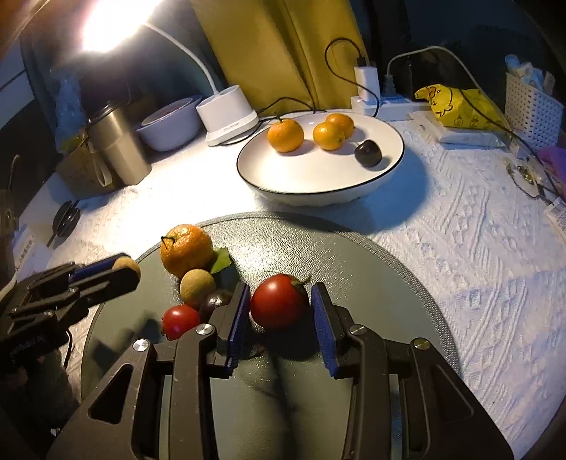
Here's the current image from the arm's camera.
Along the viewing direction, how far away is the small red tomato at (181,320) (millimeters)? 114
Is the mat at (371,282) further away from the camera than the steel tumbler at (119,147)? no
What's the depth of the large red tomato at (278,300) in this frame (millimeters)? 109
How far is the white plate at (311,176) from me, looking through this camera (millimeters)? 211
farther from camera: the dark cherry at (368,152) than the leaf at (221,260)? yes
